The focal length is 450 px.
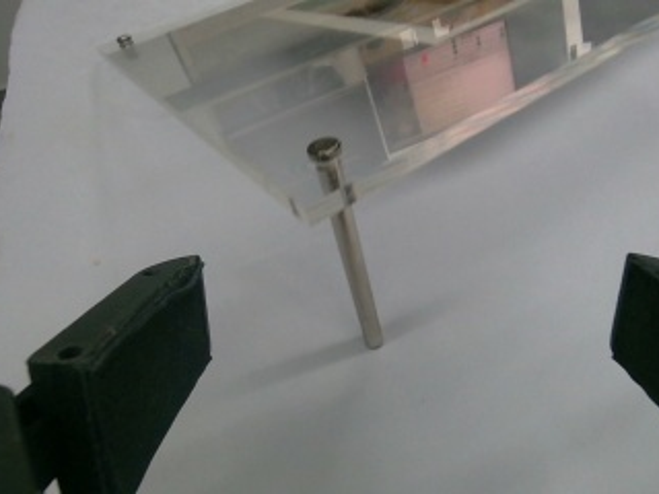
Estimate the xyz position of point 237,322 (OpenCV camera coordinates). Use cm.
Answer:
(-3.1, 2.5, 15.4)

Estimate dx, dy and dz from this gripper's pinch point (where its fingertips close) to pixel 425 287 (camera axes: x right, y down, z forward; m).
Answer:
(0.016, 0.006, 0.041)

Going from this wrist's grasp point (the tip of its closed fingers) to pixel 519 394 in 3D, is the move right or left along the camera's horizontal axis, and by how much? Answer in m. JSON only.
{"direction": "right", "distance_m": 0.038}

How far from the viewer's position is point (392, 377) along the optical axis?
13.5 centimetres

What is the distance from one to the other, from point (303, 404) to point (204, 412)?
3.0cm

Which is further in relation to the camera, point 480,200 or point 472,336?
point 480,200

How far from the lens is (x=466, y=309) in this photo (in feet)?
0.48

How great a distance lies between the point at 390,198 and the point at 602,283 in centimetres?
8.3

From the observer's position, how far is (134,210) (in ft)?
0.63

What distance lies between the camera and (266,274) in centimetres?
16.5

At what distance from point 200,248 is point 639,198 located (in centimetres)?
17.2

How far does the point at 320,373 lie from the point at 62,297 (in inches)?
3.98

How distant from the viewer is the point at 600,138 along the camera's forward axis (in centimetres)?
18.9

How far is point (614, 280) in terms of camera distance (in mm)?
146

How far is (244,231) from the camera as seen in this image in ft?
0.59

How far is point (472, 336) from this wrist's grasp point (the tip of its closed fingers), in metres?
0.04

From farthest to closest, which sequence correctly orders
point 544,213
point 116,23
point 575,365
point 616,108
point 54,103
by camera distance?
point 116,23 → point 54,103 → point 616,108 → point 544,213 → point 575,365

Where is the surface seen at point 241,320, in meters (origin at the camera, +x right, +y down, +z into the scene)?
(-0.029, 0.025, 0.154)

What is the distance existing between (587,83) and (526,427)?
178mm

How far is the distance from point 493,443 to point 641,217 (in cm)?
10.6

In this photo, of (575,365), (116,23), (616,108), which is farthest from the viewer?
(116,23)

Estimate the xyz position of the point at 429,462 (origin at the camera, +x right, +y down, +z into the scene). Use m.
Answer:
(0.027, 0.059, 0.119)

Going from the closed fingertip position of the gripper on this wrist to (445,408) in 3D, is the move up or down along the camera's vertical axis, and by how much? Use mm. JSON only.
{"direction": "down", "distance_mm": 39}

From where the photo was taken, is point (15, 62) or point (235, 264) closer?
point (235, 264)

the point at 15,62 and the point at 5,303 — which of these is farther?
the point at 15,62

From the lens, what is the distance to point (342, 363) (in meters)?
0.14

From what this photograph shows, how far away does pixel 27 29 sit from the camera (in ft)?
1.03
